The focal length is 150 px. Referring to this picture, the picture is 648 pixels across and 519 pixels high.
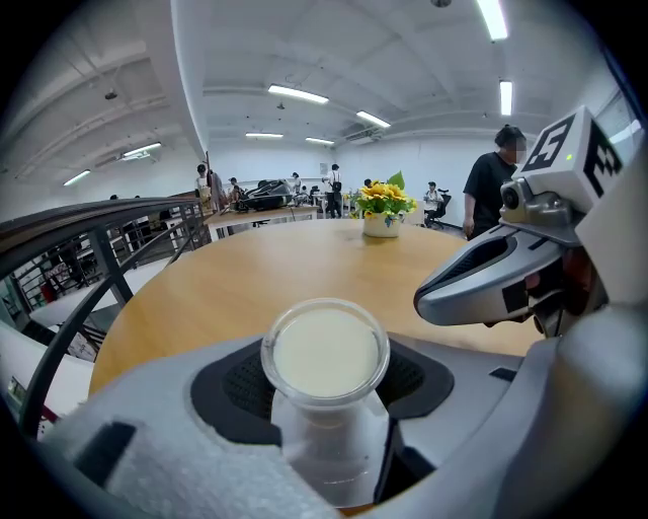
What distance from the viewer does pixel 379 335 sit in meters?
0.07

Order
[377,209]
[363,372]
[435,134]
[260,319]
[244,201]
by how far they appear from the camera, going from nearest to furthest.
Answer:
1. [363,372]
2. [260,319]
3. [377,209]
4. [244,201]
5. [435,134]

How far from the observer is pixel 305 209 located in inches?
54.14

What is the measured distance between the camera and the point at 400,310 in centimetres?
18.5

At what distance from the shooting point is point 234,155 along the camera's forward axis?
4.51 meters

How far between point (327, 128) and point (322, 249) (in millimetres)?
6609

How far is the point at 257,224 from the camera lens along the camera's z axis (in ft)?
9.83

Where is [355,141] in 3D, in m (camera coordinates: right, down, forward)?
(1.203, -4.553, 5.056)

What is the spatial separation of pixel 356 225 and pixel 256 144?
20.942 feet

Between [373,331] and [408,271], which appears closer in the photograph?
[373,331]

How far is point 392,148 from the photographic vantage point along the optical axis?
4.55m

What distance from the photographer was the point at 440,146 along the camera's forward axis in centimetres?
335.3

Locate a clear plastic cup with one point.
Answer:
[326,353]

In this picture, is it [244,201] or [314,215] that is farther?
[314,215]

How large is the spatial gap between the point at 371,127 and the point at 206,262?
608.6cm

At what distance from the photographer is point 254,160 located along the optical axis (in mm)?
4932

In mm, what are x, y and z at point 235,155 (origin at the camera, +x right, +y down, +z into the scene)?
(-3287, -3772, 4530)

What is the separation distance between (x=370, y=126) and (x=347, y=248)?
605.6 centimetres
